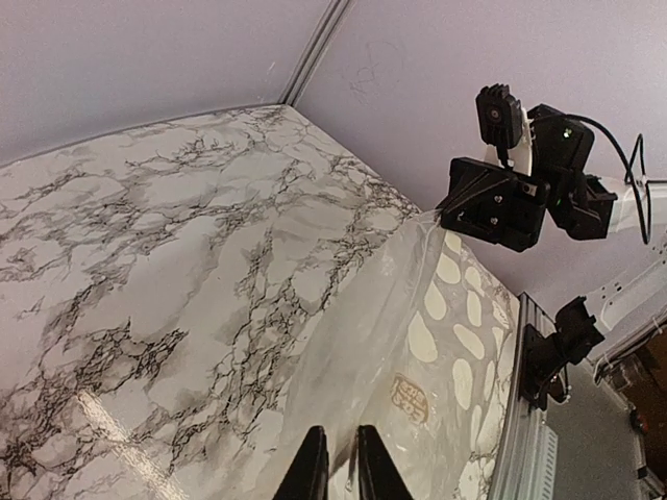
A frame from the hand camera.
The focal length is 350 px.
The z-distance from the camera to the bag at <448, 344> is 484 millimetres.
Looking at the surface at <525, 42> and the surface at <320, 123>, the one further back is the surface at <320, 123>.
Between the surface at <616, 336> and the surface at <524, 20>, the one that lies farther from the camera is the surface at <616, 336>.
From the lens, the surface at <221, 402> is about 280 millimetres away.
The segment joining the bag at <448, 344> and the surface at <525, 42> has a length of 579 millimetres.
